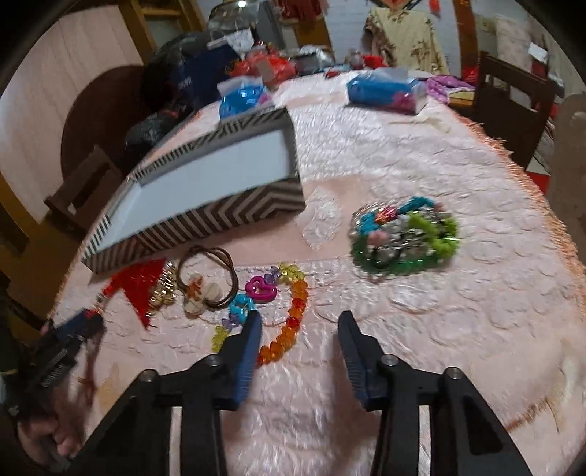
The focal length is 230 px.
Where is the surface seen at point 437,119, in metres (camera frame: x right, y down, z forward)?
(0.229, -0.225, 0.257)

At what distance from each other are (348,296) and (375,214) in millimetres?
63

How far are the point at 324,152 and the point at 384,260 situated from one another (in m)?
0.170

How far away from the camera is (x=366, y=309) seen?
0.132 m

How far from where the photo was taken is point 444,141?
0.217m

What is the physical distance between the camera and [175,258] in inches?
8.06

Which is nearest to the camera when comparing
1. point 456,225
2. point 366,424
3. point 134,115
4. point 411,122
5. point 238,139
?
point 366,424

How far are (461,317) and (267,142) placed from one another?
317 mm

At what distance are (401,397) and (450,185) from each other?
201mm

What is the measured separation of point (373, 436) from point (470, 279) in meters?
0.117

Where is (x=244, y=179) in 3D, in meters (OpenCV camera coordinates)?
(-0.059, -0.095, 0.252)

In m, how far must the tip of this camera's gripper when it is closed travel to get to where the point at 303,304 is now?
0.018

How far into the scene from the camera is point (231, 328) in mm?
147

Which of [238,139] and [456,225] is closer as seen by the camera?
[456,225]

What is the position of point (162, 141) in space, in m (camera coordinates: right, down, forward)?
(-0.468, -0.419, 0.617)

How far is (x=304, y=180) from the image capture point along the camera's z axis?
224 mm

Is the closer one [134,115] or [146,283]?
[146,283]

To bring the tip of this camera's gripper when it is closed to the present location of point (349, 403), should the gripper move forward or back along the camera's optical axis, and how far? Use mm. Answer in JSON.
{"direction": "back", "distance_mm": 27}

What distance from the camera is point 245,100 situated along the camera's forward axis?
41.9 centimetres

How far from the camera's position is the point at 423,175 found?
0.615 ft

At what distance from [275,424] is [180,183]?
0.340m

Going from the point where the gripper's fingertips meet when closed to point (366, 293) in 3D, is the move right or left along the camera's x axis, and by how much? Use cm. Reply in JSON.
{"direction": "right", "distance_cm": 4.4}

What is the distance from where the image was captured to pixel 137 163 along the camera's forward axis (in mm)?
733

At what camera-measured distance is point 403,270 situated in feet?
0.459

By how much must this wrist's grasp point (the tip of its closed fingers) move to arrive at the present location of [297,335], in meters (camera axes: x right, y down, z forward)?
(0.001, 0.010, 0.005)

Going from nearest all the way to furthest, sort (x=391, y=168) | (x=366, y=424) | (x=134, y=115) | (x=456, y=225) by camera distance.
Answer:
1. (x=366, y=424)
2. (x=456, y=225)
3. (x=391, y=168)
4. (x=134, y=115)
